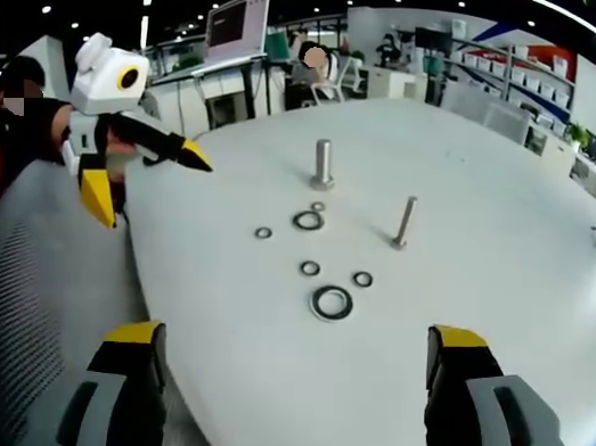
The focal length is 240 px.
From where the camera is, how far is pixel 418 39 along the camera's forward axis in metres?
2.40

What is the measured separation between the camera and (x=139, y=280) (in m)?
0.21

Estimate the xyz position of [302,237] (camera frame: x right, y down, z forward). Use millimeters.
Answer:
(5, 15, 250)

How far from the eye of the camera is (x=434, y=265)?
21.4 cm

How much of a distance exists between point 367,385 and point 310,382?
1.56 inches

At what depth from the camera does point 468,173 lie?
0.38 metres

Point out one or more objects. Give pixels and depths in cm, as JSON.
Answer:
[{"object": "large upright bolt", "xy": [323, 163], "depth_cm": 30.4}, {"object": "thin small upright bolt", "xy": [405, 223], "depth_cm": 22.2}]

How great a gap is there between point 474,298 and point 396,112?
2.308ft

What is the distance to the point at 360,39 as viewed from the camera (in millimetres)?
2932

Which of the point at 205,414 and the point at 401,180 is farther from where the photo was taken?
the point at 401,180

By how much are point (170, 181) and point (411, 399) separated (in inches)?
16.35

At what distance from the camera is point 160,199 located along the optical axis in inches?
12.30

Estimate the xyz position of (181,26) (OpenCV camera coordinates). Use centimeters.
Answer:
(-190.3, -334.1, 271.7)

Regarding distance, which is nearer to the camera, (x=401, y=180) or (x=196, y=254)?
(x=196, y=254)

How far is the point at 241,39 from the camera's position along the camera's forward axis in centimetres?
65.4

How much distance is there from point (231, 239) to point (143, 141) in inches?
5.94

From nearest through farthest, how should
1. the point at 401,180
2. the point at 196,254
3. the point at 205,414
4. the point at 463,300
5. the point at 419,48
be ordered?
the point at 205,414
the point at 463,300
the point at 196,254
the point at 401,180
the point at 419,48

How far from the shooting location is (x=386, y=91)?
2596 mm
